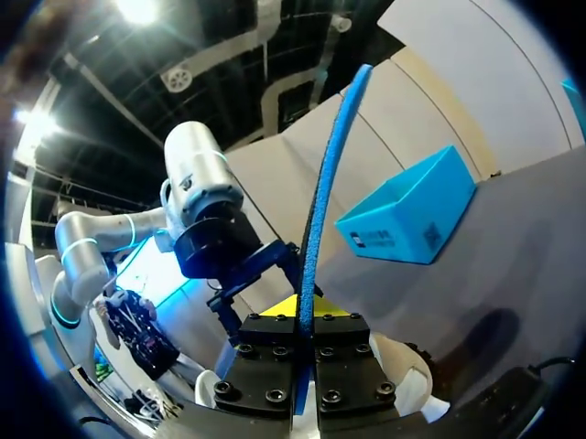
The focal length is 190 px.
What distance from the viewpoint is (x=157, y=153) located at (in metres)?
3.313

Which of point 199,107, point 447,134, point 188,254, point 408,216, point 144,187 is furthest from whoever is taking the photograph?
point 144,187

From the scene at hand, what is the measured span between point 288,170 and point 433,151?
1.551 meters

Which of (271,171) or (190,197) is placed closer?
(190,197)

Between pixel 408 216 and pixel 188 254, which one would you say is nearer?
pixel 188 254

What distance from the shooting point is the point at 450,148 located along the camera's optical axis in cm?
36.0

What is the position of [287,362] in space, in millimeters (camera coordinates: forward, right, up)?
(60, -7, -53)

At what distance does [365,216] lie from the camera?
43.0cm

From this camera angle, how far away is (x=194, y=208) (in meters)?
0.204

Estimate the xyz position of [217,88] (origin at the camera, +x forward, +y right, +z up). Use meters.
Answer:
(3.103, -1.931, 2.997)

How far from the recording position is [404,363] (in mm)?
94

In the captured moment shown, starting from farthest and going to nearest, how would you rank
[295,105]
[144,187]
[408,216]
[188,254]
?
[295,105]
[144,187]
[408,216]
[188,254]

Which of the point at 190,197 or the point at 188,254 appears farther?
the point at 190,197

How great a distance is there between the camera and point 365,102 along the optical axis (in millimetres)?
1684

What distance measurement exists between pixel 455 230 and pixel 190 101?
15.493 feet

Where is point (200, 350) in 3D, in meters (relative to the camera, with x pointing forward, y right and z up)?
(1.503, -1.127, -1.342)

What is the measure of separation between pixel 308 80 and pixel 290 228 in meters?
4.654

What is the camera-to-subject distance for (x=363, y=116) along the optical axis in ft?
5.713

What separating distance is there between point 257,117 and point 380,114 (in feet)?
13.471

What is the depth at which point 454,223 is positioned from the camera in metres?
0.334

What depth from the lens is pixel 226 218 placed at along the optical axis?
210 mm

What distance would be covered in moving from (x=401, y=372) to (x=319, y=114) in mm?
2166

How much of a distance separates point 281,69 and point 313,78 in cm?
105.8
